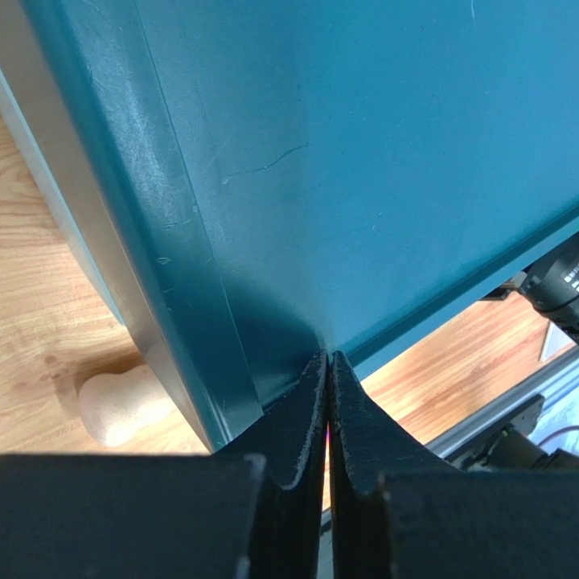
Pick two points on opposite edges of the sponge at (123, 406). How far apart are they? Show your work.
Actual size: about 3.6 cm
Opposite edges: (103, 373), (139, 431)
Apparent size = sqrt((139 - 103)^2 + (431 - 373)^2) = 68 px
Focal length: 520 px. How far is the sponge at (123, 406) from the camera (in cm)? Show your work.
Distance from the camera = focal length * actual size / apparent size = 520 * 3.6 / 68 = 27.5 cm
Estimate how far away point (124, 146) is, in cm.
8.7
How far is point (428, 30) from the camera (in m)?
0.119
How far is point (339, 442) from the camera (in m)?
0.086
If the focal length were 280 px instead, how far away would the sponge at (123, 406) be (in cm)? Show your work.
Distance from the camera = focal length * actual size / apparent size = 280 * 3.6 / 68 = 14.8 cm
